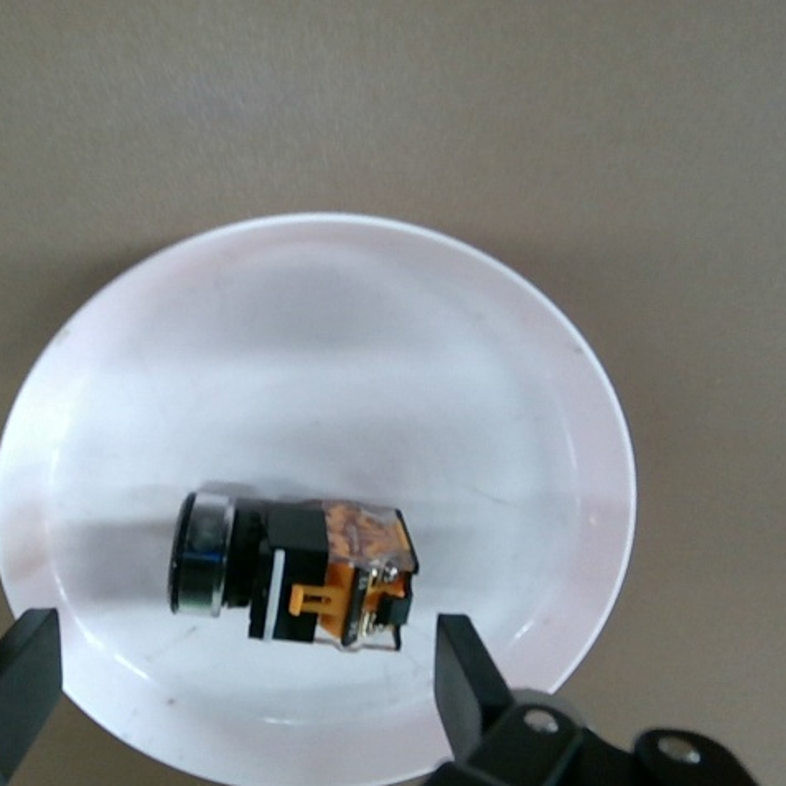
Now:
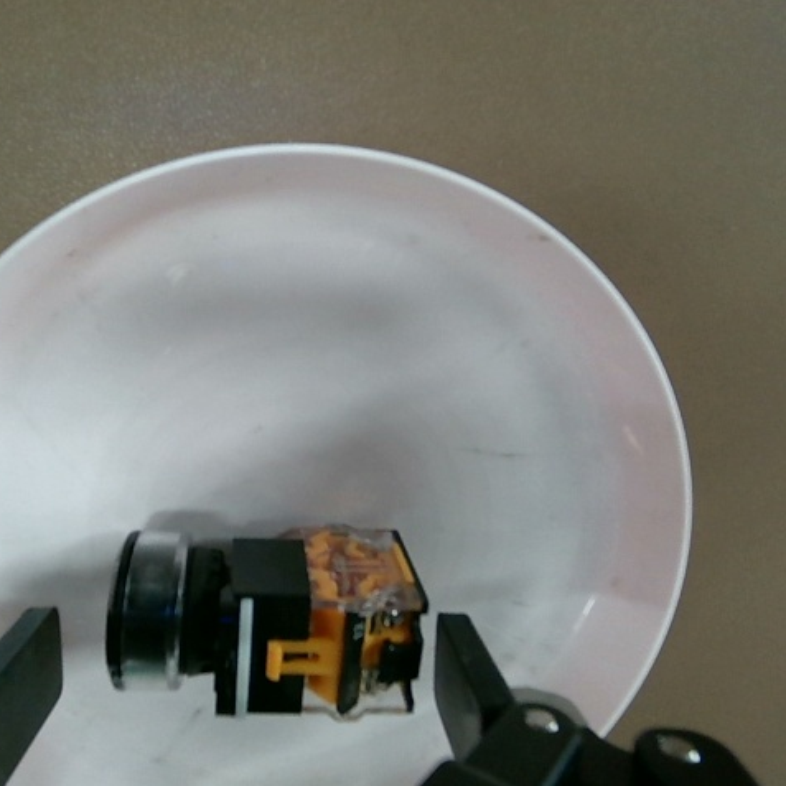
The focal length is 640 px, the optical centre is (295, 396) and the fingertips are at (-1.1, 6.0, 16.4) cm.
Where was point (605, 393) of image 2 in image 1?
[586, 479]
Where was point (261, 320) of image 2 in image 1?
[346, 342]
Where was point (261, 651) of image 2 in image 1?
[287, 591]
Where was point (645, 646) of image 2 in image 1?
[554, 675]
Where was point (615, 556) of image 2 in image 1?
[553, 602]
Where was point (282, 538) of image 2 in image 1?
[306, 506]
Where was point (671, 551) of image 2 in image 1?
[596, 609]
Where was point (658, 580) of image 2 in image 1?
[578, 630]
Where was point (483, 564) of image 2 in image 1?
[454, 575]
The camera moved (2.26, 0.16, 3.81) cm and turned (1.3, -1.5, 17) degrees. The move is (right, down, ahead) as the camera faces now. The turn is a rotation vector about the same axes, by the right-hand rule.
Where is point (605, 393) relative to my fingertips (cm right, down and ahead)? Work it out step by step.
Same point in image 1: (586, 479)
Lens distortion: small, but there's too little parallax to triangulate reliably
Depth: about 14.9 cm
Right of the camera = (x - centre x) * depth / focal length = (605 - 295) * 14.9 / 640 = 7.2 cm
Down from the camera = (y - centre y) * depth / focal length = (393 - 396) * 14.9 / 640 = -0.1 cm
From the fingertips = (right, down, depth) - fingertips = (7.2, -0.1, 14.9) - (-1.1, 6.0, 16.4) = (8.3, -6.1, -1.5) cm
Between the fingers? no
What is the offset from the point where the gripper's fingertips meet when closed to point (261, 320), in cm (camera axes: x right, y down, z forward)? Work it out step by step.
Same point in image 1: (346, 342)
Lens distortion: small
Without the rotation = (346, 342) rotated by (-1.3, 1.5, -17) degrees = (347, 341)
Disparity in x = 347 - 261 = 86 px
Pixels from centre = 347 - 295 = 52 px
Depth = (focal length * move right - pixels from centre * move ahead) / disparity = (640 * 2.26 - 52 * 3.81) / 86 = (1446.4 - 198.12) / 86 = 1248.28 / 86 = 14.5 cm
Right of the camera = (x - centre x) * depth / focal length = (261 - 295) * 14.5 / 640 = -0.8 cm
Down from the camera = (y - centre y) * depth / focal length = (320 - 396) * 14.5 / 640 = -1.7 cm
From the fingertips = (right, down, depth) - fingertips = (-0.8, -1.7, 14.5) - (-1.1, 6.0, 16.4) = (0.3, -7.7, -1.9) cm
Between the fingers? no
